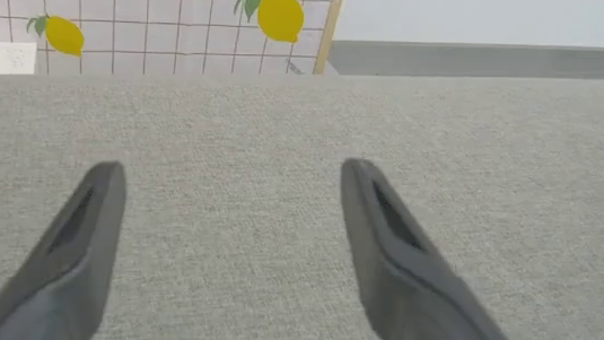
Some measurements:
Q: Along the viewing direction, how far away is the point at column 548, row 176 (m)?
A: It's 0.333 m away.
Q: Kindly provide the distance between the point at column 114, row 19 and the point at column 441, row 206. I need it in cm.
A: Looks like 61.7 cm.
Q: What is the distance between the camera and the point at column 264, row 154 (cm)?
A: The point at column 264, row 154 sits about 28.4 cm away.
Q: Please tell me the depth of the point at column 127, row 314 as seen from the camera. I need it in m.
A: Roughly 0.188 m from the viewpoint.
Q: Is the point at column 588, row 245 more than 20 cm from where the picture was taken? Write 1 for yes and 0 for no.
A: 1
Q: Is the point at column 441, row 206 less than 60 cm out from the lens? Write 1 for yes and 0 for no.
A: 1
